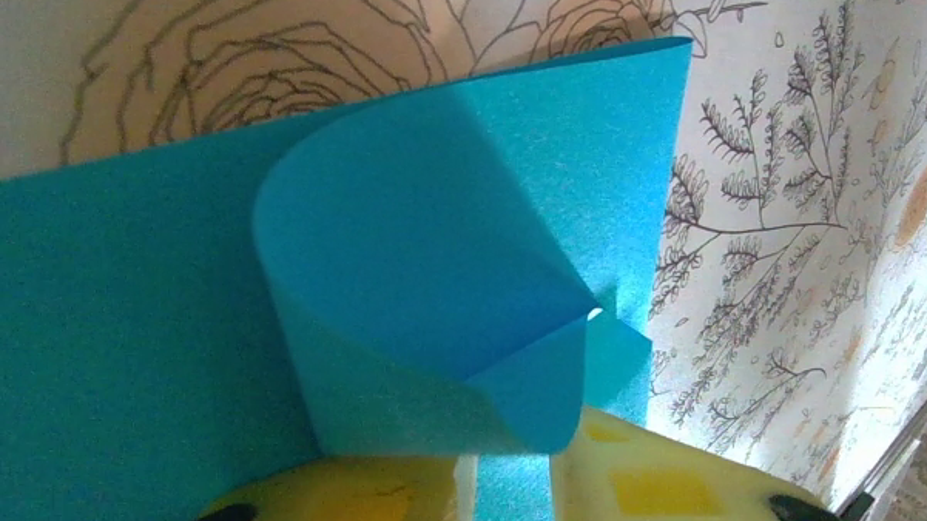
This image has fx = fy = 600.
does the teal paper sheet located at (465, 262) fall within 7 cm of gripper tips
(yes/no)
yes

